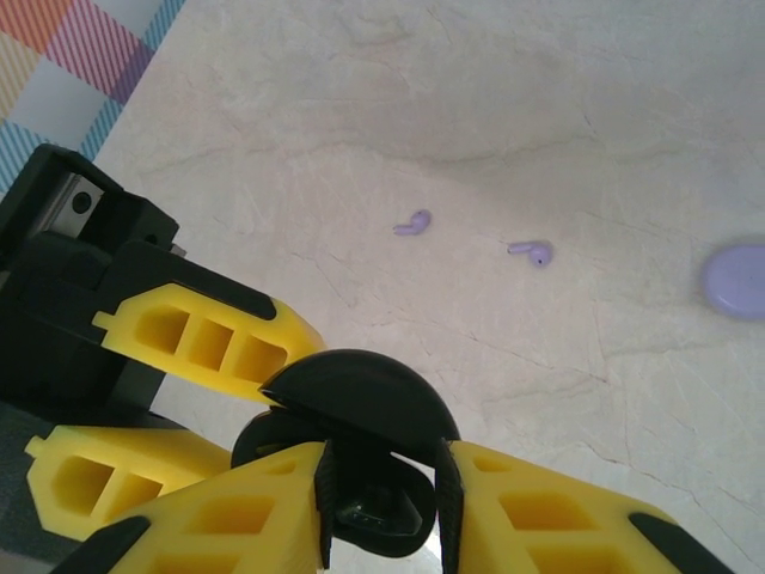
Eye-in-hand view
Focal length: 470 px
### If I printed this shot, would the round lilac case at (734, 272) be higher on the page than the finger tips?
yes

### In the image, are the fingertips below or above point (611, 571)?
above

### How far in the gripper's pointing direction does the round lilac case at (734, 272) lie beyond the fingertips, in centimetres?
20.4 centimetres

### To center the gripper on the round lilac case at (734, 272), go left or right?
right

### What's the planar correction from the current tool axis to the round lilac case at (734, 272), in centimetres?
22.5 centimetres right, then 4.9 centimetres down

